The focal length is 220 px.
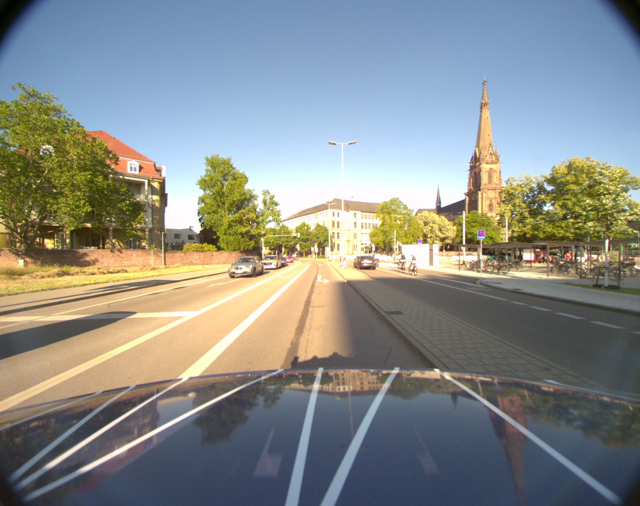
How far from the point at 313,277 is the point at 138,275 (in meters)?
13.6

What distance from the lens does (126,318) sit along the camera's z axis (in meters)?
6.58

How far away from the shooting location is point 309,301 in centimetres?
813

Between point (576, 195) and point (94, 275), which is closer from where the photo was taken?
point (94, 275)

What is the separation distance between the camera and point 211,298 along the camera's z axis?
9.28 metres

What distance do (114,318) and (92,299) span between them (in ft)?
14.7

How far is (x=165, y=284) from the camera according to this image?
13.8 metres

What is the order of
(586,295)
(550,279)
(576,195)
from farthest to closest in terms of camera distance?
(576,195) → (550,279) → (586,295)

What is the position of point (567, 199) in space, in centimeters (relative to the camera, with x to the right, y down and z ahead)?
(5062, -1153, 4619)

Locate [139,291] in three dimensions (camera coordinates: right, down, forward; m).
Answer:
(-9.58, 1.88, 11.86)

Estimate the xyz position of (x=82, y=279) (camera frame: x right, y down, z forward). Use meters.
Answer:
(-15.20, 1.52, 14.31)

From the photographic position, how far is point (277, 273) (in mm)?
21257

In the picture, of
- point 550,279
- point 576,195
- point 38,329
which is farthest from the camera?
point 576,195

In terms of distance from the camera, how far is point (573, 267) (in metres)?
15.6

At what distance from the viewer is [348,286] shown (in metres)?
11.2

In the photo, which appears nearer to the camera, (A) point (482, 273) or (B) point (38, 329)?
(B) point (38, 329)

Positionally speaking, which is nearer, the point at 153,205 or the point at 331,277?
the point at 331,277

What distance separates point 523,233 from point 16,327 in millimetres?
72180

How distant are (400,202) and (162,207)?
68.4 m

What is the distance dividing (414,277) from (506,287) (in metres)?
5.60

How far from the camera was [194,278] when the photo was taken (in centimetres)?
1702

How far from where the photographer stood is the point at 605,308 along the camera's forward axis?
6472mm

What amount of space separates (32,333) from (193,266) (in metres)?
23.7
